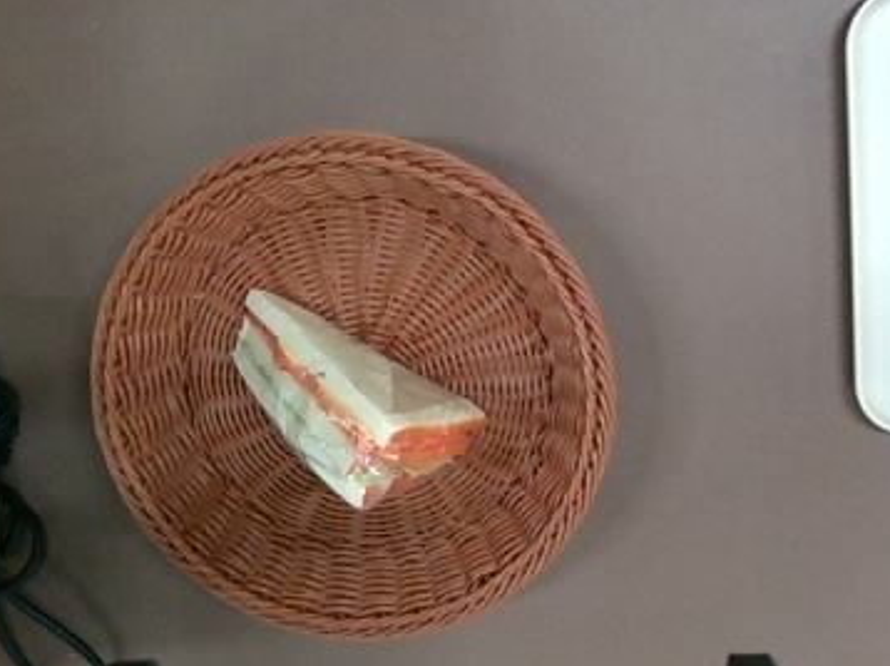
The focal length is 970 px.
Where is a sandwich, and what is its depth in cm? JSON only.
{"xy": [354, 398], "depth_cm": 48.4}
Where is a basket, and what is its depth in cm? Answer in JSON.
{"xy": [192, 483], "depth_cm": 58.0}
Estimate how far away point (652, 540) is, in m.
0.621
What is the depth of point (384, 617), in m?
0.577
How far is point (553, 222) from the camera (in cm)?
57.5
